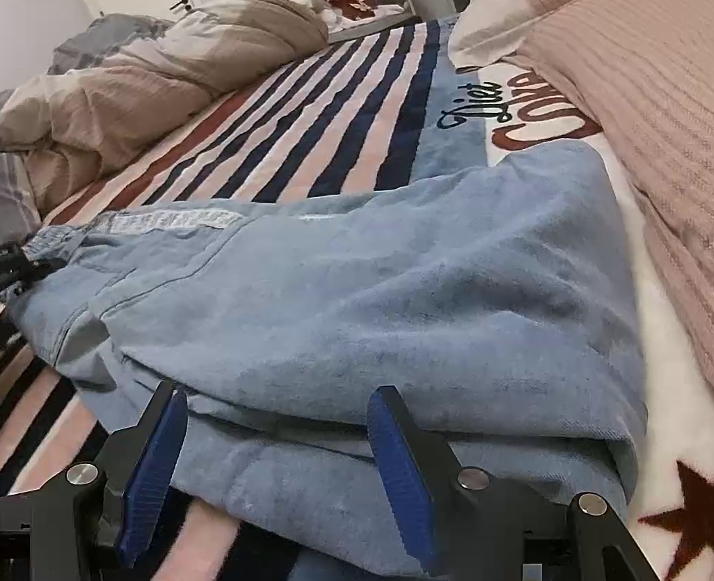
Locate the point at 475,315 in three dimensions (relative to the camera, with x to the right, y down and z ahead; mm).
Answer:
(44, 9, 153)

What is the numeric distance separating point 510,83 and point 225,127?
50.4 cm

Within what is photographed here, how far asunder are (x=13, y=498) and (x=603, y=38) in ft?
1.571

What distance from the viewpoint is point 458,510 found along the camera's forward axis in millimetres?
72

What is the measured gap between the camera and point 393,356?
145 millimetres

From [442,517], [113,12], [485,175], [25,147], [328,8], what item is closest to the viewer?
[442,517]

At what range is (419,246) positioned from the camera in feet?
0.679

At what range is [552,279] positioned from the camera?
147 mm

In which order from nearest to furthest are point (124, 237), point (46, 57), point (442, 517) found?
point (442, 517) < point (124, 237) < point (46, 57)

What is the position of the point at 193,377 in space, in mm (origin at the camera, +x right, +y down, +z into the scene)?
(-68, 37, 169)

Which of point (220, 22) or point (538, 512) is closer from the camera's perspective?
point (538, 512)

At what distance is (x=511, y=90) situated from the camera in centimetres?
44.3

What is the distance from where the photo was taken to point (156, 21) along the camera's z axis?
0.823 metres

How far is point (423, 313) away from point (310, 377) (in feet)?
0.156

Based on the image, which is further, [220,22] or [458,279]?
[220,22]

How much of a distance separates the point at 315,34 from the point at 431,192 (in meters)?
0.993

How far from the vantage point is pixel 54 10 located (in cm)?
213.6

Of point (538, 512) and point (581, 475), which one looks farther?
point (581, 475)

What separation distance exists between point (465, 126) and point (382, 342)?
321 mm

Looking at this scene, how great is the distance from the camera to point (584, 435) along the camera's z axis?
11.6 centimetres

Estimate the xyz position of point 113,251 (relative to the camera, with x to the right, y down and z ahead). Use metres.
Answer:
(-0.211, -0.035, 0.329)

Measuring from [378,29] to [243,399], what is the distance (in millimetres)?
1734

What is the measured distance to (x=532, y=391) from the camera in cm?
12.6
